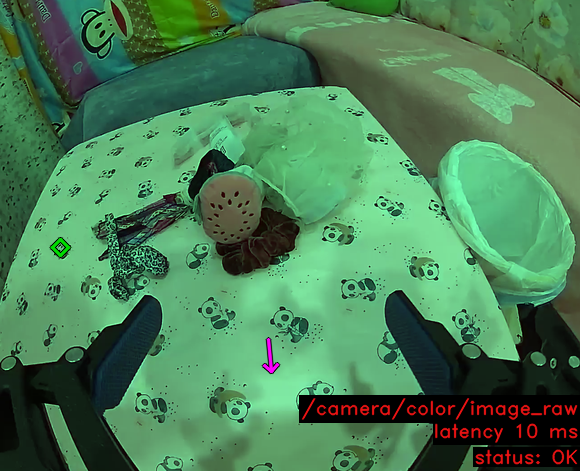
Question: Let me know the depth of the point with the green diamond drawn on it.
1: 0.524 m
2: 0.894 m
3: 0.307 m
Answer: 3: 0.307 m

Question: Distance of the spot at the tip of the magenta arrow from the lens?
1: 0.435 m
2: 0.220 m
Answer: 2: 0.220 m

